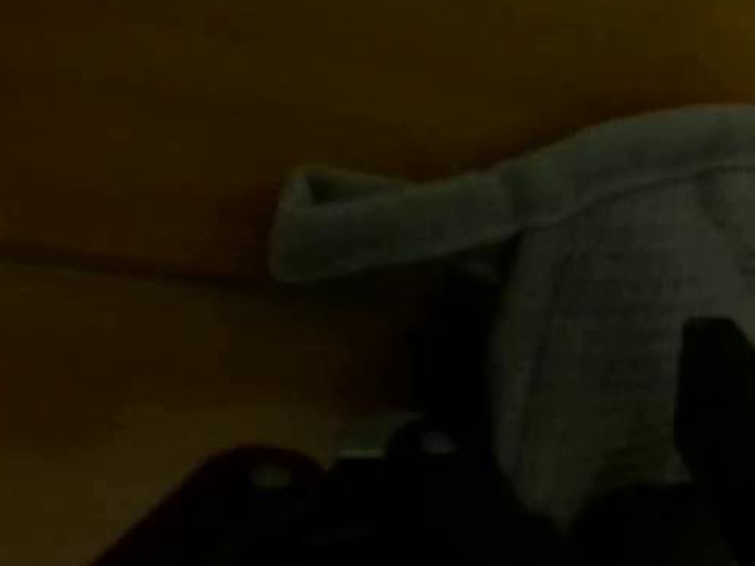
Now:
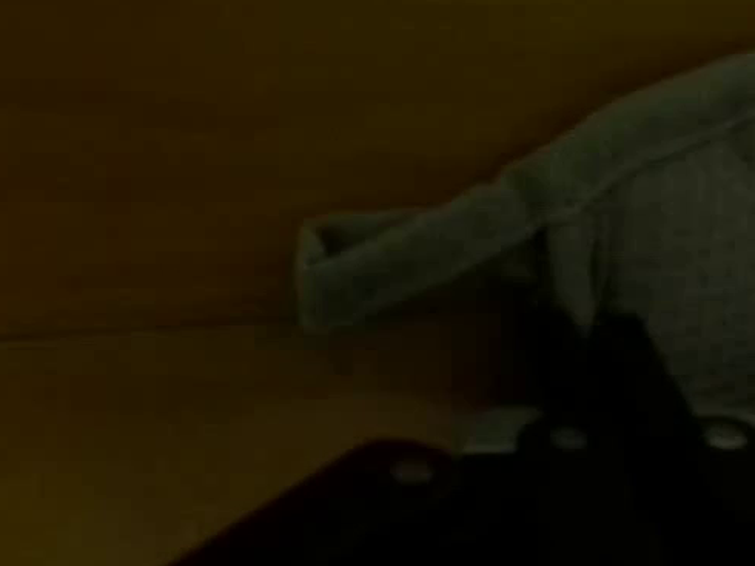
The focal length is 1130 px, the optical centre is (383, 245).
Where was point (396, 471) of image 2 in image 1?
on the gripper
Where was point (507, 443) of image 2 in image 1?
on the gripper
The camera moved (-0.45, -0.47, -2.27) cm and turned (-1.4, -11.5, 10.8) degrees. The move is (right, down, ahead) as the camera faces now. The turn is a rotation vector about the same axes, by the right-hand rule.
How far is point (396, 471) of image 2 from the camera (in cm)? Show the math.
Same point in image 1: it moves with the camera, so can't triangulate
Estimated depth ≈ 11.9 cm
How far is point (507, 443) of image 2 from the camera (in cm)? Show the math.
Same point in image 1: it moves with the camera, so can't triangulate
Estimated depth ≈ 13.8 cm
